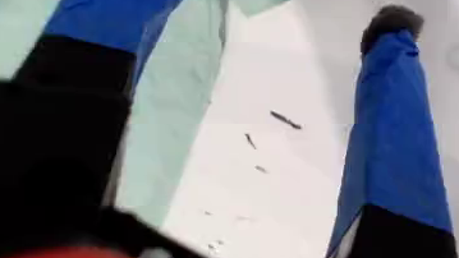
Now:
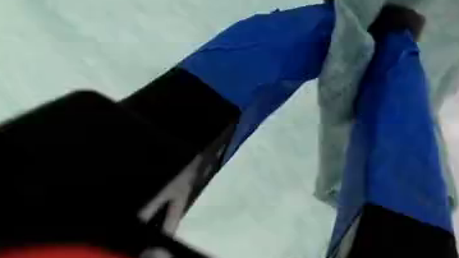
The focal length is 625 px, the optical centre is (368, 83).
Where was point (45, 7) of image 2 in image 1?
out of view
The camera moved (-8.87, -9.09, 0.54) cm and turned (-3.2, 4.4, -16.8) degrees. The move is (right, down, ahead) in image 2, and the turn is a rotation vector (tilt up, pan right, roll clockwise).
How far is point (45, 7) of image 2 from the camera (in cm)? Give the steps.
Same point in image 1: out of view, so can't triangulate
Depth ≈ 30.9 cm
